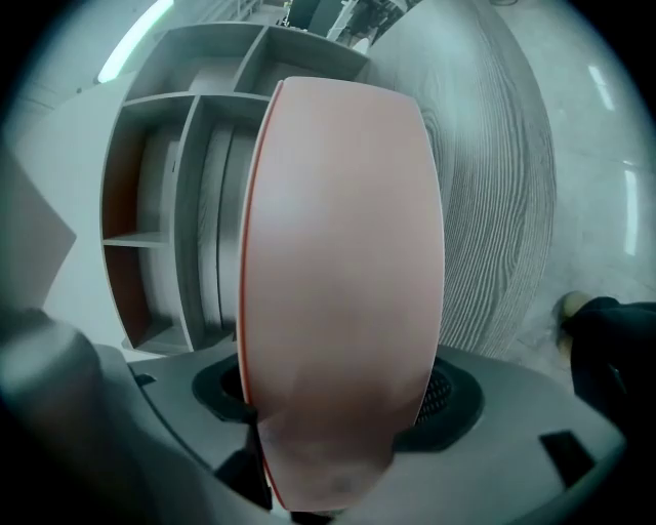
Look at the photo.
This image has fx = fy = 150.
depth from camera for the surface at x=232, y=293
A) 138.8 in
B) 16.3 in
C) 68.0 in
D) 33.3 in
B
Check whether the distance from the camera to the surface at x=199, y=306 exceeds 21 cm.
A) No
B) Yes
B
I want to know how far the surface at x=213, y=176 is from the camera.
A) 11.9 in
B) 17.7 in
A
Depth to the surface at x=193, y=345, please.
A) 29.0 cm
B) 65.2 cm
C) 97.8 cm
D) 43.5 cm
A
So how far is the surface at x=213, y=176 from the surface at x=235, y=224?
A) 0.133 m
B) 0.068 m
A
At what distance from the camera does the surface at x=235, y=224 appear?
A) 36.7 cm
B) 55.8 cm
A
